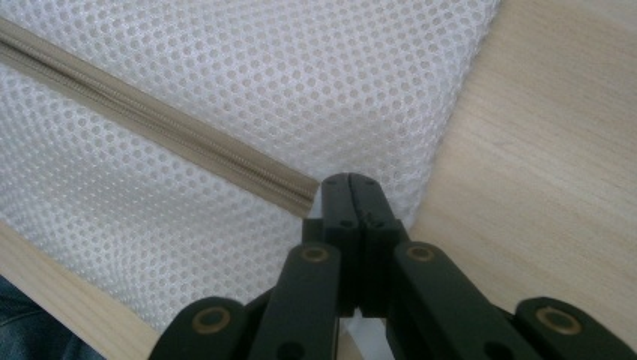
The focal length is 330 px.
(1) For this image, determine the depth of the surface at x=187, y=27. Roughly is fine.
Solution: approximately 0.12 m
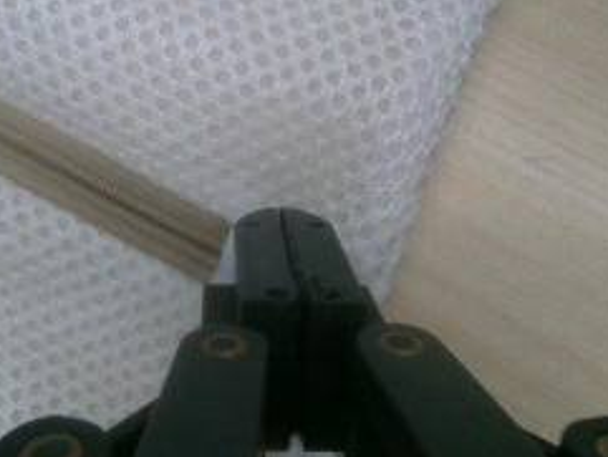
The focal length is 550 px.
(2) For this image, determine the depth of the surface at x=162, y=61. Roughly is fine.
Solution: approximately 0.12 m
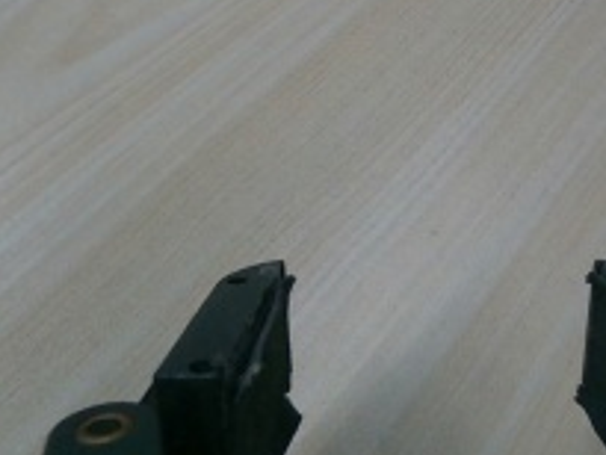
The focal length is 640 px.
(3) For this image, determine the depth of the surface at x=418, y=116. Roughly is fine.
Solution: approximately 0.17 m
